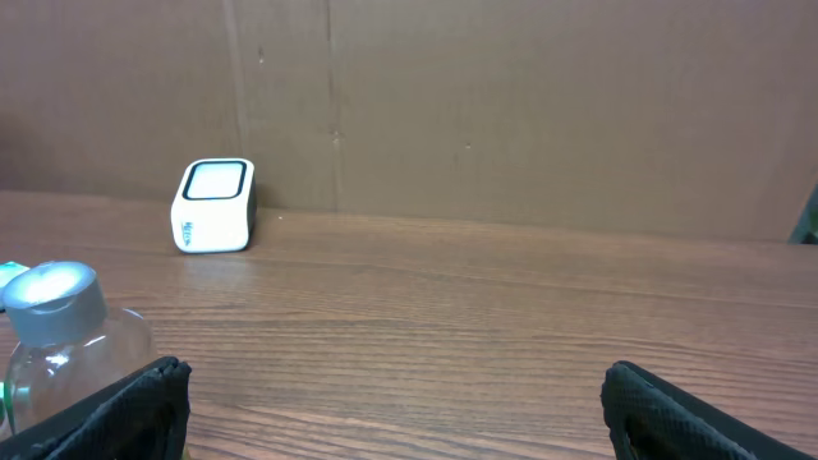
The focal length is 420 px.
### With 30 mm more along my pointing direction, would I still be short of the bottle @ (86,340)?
yep

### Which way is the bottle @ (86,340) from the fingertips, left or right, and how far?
Looks like 5.5 in to the left.

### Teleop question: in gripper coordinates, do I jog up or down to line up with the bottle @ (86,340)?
You'd move down.

